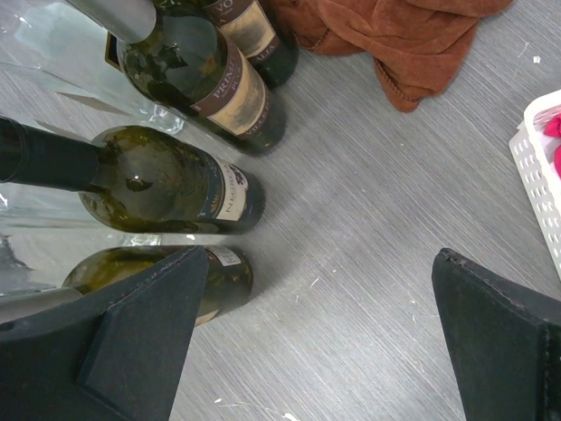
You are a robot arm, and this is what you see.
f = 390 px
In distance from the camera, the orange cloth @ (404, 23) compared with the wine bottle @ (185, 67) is farther.
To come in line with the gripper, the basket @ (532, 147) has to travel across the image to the left.
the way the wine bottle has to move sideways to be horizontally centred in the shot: right.
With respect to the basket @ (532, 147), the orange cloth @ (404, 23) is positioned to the left in the frame.
